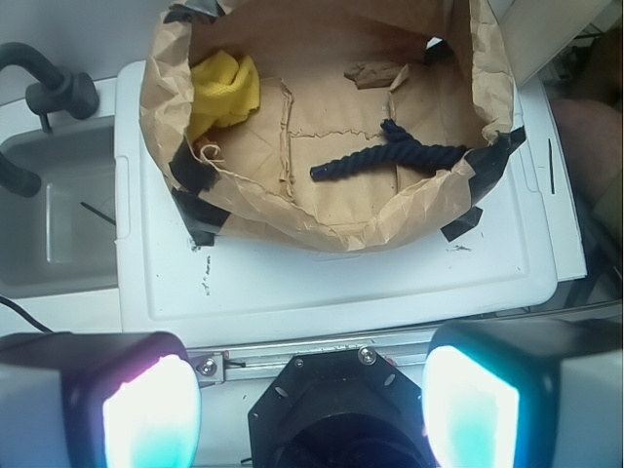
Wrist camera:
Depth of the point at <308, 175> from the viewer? Roughly 29.4 cm
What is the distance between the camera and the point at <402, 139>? Roughly 28.3 cm
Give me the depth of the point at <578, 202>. Roughly 29.8 cm
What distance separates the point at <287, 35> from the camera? Roughly 28.7 cm
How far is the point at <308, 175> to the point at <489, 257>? Roughly 18.6 cm
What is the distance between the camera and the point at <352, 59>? Roughly 30.2 cm
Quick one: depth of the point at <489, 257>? Roughly 29.3 cm
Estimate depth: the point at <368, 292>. Roughly 28.9 cm
